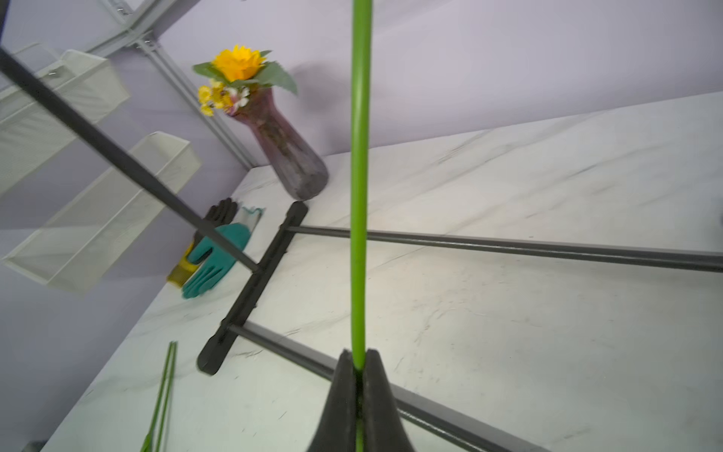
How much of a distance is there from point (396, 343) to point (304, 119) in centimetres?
52.2

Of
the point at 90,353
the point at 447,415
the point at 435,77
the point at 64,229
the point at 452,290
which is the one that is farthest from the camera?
the point at 90,353

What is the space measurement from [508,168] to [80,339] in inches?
34.09

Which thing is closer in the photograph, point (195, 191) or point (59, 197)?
point (59, 197)

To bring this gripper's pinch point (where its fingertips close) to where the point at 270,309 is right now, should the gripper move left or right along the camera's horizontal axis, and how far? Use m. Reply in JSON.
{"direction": "left", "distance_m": 0.145}

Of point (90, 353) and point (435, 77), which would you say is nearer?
point (435, 77)

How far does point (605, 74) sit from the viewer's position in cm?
35.9

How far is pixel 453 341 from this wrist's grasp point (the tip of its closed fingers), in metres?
0.221

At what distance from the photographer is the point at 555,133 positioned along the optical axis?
0.380 meters

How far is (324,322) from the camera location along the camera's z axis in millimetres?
359

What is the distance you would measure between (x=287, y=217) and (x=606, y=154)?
19.80 inches

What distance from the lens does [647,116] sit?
33.3 centimetres

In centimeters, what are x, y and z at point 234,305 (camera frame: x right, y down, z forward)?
(-20.6, 13.3, 42.5)

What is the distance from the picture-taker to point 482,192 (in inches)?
14.78

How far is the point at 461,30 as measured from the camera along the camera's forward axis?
38.2 cm

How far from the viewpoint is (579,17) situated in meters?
0.327

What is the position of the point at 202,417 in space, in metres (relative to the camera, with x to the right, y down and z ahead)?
(-0.216, 0.256, 0.353)

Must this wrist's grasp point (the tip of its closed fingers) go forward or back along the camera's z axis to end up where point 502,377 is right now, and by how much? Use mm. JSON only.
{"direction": "forward", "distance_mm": 145}

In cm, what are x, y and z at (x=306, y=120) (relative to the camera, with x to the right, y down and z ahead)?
(-12.4, -23.0, 62.5)

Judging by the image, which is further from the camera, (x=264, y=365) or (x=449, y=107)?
(x=449, y=107)

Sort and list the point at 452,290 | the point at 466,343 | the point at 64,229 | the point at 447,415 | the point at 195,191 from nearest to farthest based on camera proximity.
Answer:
the point at 447,415
the point at 466,343
the point at 452,290
the point at 64,229
the point at 195,191

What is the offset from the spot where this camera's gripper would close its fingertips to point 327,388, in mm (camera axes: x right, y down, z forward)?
(-36, 136, 207)

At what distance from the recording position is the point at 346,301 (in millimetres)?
366

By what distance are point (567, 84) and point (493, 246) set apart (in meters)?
0.276

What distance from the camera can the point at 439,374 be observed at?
10.35 inches

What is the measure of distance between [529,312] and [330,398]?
0.269 metres

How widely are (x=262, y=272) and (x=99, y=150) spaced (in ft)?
0.864
